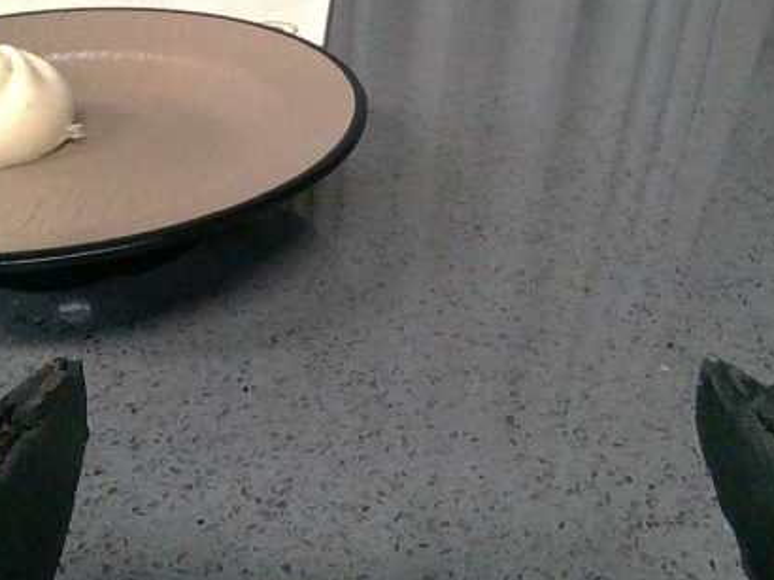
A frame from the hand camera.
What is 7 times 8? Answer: 7 times 8 is 56.
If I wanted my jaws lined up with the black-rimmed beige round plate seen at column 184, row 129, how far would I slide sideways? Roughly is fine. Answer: Should be 6 centimetres to the left.
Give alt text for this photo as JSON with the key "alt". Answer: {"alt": "A beige plate with a black rim holding a pale, bun-like item on a speckled grey countertop, with dark gripper fingers at the lower corners."}
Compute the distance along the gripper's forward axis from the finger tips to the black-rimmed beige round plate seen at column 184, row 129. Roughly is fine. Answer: 22 centimetres from the fingertips.
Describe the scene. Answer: A round plate with a dark rim sits at the upper left of a shiny, speckled grey surface, with a pale, rounded, bun-like item on it partly cut off by the left edge. Two dark gripper fingers show at the lower corners, and the rest of the surface is mostly empty.
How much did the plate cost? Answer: Can't tell from the photo.
